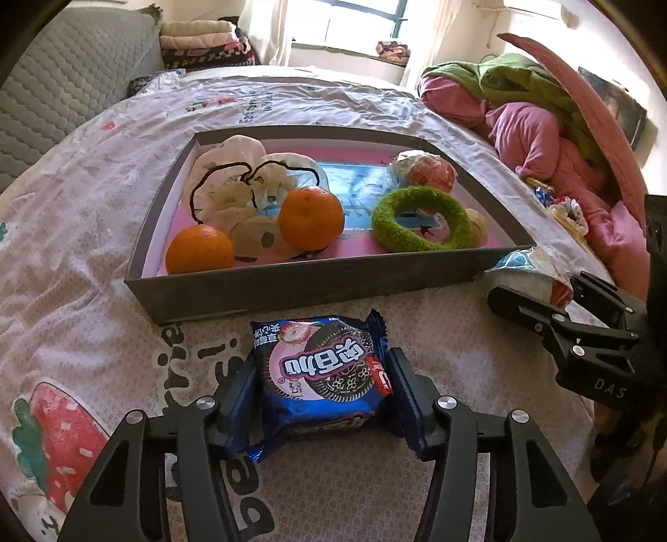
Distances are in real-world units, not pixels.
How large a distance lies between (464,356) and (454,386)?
2.1 centimetres

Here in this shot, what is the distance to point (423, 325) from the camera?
0.465 feet

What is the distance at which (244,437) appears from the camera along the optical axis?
2.89 inches

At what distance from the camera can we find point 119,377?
9.3cm

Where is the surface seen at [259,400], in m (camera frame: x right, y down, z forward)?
(-0.029, 0.047, 0.095)

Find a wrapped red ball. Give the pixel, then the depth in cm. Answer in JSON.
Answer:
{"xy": [430, 173], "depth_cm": 18.9}

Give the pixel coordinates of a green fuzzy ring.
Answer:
(421, 223)

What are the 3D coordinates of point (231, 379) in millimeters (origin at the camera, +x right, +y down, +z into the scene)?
(-37, 36, 89)

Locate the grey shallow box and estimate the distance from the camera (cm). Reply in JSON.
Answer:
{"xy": [292, 288], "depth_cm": 13.1}

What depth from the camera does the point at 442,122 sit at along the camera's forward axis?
20.43 inches

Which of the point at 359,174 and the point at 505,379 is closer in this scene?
the point at 505,379

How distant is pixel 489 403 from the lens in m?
0.113

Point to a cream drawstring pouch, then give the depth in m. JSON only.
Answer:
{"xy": [234, 175], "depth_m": 0.139}

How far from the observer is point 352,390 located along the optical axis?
9.2 centimetres

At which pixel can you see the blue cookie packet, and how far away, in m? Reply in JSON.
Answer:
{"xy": [323, 371], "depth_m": 0.096}

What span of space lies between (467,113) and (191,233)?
3.124 ft

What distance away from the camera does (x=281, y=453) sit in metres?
0.093

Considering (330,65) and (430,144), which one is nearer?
(430,144)

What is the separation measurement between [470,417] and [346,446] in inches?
2.26

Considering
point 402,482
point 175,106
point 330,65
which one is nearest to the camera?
point 402,482

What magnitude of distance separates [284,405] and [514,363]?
0.469ft

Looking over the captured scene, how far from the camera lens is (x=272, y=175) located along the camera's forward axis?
0.156 metres
